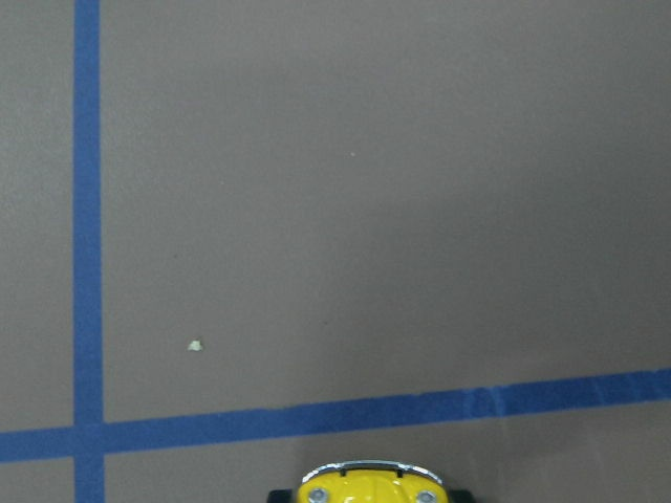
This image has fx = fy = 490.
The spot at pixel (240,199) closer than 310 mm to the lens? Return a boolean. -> True
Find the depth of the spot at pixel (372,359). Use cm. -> 17 cm
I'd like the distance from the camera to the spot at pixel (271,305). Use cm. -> 17 cm
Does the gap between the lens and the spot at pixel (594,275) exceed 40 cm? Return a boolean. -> False
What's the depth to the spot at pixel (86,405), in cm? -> 17 cm
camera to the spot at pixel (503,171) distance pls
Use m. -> 0.18 m
